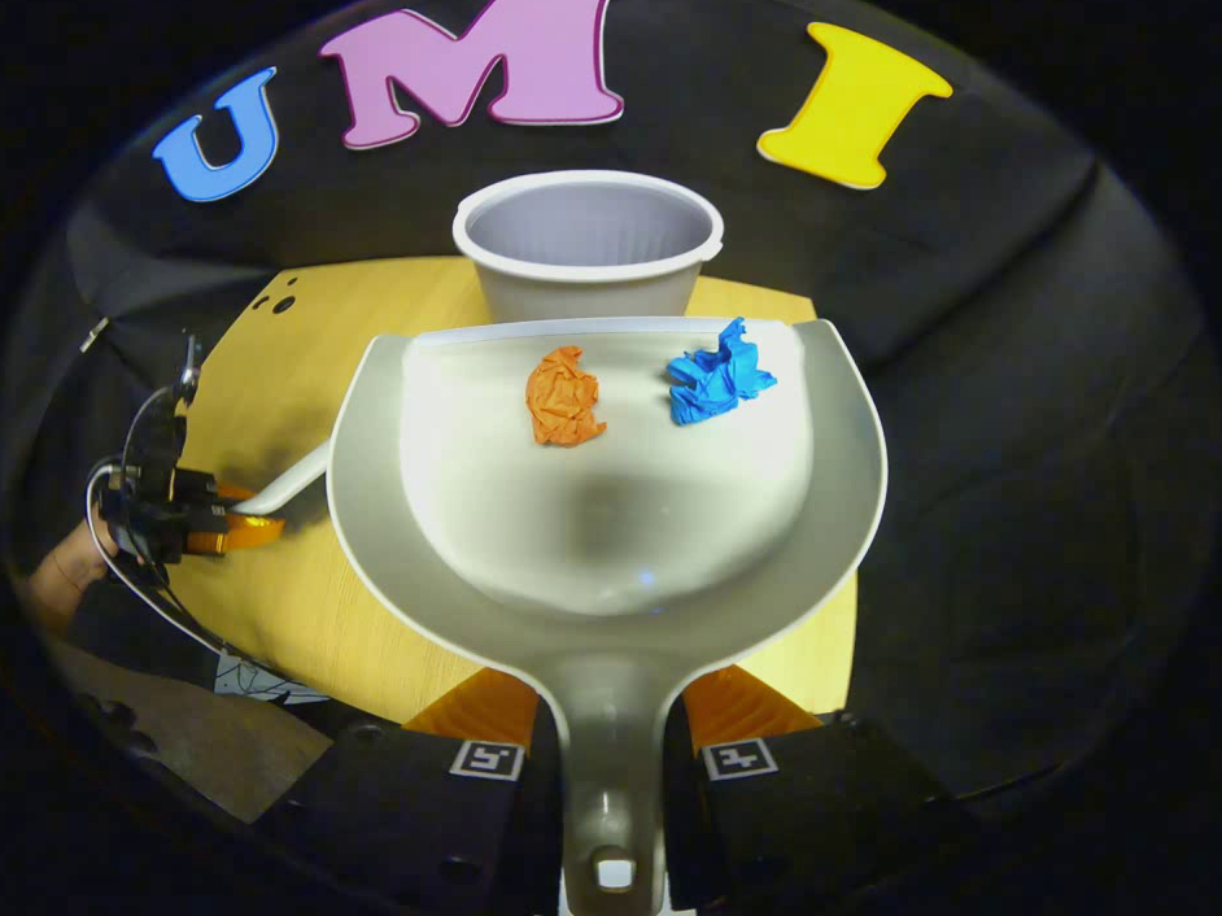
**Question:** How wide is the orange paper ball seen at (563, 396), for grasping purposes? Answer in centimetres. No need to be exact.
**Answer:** 3 centimetres.

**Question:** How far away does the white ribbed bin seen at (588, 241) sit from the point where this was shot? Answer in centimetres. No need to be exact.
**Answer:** 42 centimetres.

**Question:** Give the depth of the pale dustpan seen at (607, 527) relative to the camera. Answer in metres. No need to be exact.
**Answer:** 0.17 metres.

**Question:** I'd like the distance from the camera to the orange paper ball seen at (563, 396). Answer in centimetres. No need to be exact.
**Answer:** 18 centimetres.

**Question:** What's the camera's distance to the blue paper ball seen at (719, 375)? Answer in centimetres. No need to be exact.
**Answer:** 17 centimetres.

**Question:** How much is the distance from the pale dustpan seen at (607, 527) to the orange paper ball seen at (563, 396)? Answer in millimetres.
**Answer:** 67 millimetres.

